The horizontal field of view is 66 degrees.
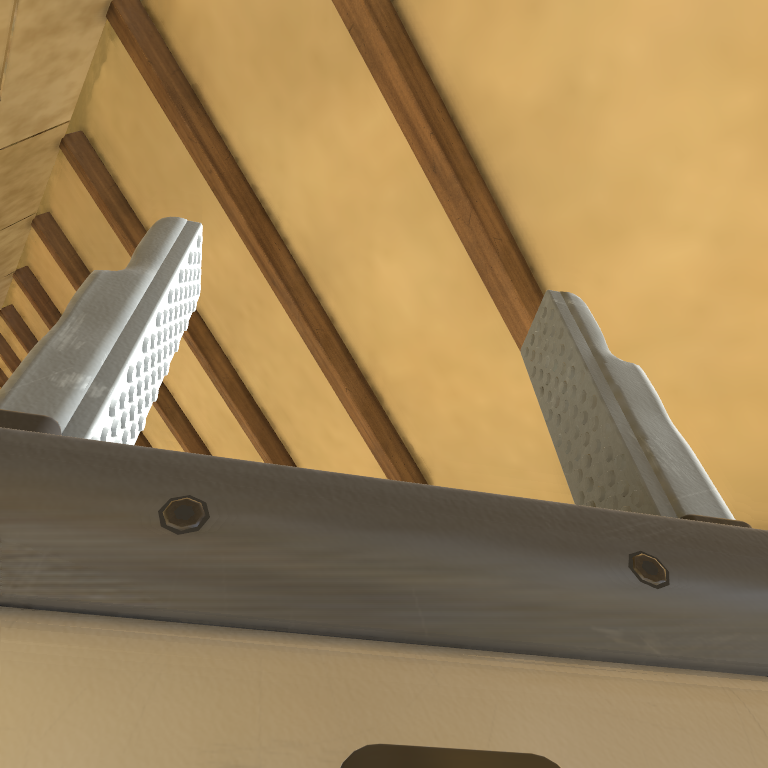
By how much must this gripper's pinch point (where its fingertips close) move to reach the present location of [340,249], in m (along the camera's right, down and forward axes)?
(-0.124, -0.366, 1.576)

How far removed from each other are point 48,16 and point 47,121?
23.21 inches

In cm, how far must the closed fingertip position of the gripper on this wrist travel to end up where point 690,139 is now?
110.3

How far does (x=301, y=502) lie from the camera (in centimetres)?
6.3

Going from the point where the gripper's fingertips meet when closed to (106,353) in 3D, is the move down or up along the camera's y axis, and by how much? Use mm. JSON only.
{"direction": "down", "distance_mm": 19}

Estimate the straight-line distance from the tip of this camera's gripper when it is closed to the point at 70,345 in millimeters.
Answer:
76

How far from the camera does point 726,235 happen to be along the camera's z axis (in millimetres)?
1070

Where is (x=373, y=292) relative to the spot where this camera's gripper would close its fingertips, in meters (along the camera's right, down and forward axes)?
(-0.028, -0.242, 1.579)

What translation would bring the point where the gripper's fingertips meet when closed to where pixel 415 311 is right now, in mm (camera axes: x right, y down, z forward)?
(90, -179, 1510)

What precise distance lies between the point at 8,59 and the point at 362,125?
3.260 feet

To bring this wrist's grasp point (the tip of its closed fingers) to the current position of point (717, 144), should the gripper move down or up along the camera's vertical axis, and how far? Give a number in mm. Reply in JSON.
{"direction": "up", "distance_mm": 382}

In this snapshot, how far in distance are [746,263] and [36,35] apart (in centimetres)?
180.5

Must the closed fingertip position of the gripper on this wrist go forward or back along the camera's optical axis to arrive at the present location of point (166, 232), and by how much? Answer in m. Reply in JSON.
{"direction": "back", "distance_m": 0.022}

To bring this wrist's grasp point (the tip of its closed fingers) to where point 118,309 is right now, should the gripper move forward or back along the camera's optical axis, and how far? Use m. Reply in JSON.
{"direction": "back", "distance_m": 0.048}

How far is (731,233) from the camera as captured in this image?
3.489ft

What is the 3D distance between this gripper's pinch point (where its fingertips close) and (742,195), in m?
1.111

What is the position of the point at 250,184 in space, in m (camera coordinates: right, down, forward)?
(-0.411, -0.615, 1.835)

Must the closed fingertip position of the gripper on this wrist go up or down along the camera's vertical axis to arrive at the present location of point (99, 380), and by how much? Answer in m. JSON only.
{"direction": "down", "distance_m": 0.023}

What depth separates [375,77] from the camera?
1.259 meters

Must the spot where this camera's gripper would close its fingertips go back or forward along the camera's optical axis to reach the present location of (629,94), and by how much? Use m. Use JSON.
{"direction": "forward", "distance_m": 0.904}
